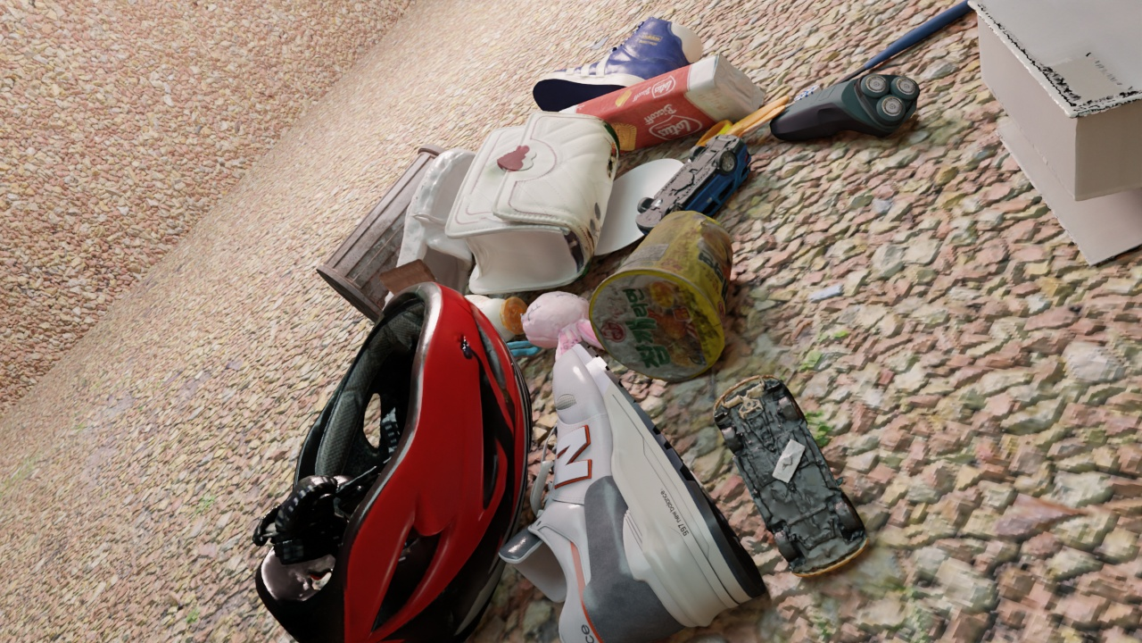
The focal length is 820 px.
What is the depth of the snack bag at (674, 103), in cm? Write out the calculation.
Edge pixels: (561, 111), (763, 92)
True span across the line of sight ≈ 21.3 cm
Apparent span = √((763 − 561)² + (111 − 92)²) = 203 px
Depth = focal length × true span ÷ apparent span = 820 × 21.3 ÷ 203 = 86.0 cm
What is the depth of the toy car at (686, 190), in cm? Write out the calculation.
Edge pixels: (643, 234), (742, 139)
True span across the line of sight ≈ 12.2 cm
Apparent span = √((742 − 643)² + (234 − 139)²) = 137 px
Depth = focal length × true span ÷ apparent span = 820 × 12.2 ÷ 137 = 73.0 cm
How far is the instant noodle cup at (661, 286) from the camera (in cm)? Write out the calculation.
Edge pixels: (675, 211), (675, 382)
True span across the line of sight ≈ 12.8 cm
Apparent span = 382 − 211 = 171 px
Depth = focal length × true span ÷ apparent span = 820 × 12.8 ÷ 171 = 61.4 cm
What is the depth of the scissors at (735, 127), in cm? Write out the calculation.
Edge pixels: (693, 147), (790, 100)
True span across the line of sight ≈ 10.0 cm
Apparent span = √((790 − 693)² + (147 − 100)²) = 108 px
Depth = focal length × true span ÷ apparent span = 820 × 10.0 ÷ 108 = 75.9 cm
